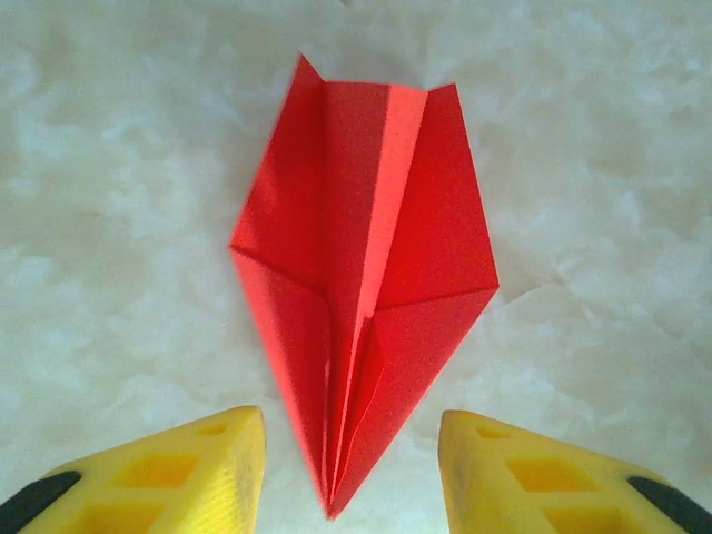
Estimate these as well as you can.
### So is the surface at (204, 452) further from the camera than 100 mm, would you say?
no

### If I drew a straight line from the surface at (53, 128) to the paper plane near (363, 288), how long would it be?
Between the surface at (53, 128) and the paper plane near (363, 288), the distance is 162 mm.

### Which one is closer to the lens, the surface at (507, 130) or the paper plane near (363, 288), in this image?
Depth-wise, of the surface at (507, 130) and the paper plane near (363, 288), the nearer is the paper plane near (363, 288).

